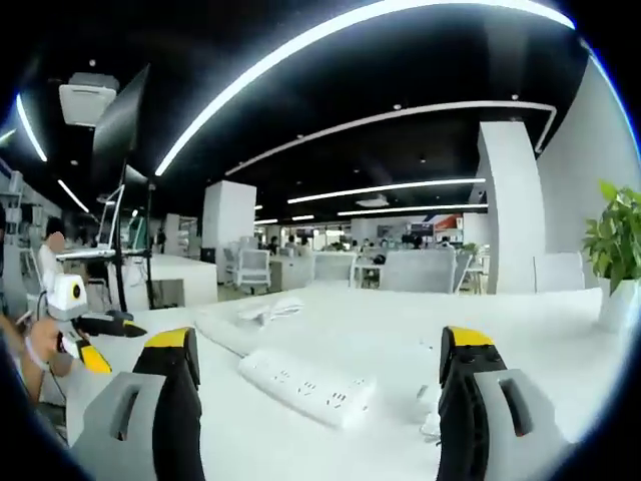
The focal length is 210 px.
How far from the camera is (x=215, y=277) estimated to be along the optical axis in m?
2.085

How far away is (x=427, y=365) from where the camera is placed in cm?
29.3

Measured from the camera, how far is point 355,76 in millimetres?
1789

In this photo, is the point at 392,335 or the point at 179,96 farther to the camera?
the point at 179,96

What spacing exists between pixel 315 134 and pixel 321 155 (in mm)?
765

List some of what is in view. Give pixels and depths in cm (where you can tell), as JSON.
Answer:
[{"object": "white power strip", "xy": [305, 386], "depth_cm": 22.8}, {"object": "white table", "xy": [522, 347]}]

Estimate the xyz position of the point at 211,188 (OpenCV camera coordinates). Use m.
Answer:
(-2.704, -1.304, 4.770)

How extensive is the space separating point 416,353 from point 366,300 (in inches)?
20.09

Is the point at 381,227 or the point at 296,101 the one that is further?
the point at 381,227

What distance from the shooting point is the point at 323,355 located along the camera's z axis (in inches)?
14.53

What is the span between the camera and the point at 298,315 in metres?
0.639

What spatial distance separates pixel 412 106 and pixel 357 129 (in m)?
0.977

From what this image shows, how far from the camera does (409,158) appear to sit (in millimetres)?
3351

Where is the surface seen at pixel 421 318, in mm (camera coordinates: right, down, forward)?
(311, 237, 563)

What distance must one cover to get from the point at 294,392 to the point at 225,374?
0.134 metres

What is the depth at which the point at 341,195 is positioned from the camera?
481.6 centimetres

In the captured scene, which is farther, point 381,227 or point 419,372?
point 381,227

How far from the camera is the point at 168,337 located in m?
0.084
